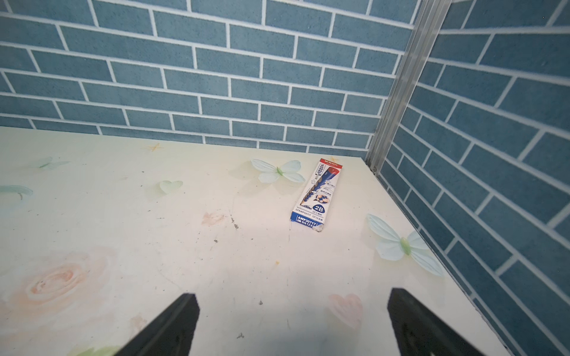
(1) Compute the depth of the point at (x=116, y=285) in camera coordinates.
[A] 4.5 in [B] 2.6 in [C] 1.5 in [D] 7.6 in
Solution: [D] 7.6 in
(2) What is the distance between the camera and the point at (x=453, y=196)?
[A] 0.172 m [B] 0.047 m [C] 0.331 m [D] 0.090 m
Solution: [C] 0.331 m
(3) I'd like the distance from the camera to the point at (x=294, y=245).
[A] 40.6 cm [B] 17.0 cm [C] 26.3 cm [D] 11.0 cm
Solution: [C] 26.3 cm
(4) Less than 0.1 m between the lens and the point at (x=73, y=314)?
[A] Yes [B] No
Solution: [B] No
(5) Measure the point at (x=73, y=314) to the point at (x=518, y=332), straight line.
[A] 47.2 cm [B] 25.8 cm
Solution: [A] 47.2 cm
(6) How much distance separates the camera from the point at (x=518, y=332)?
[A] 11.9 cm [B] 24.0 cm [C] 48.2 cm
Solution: [B] 24.0 cm
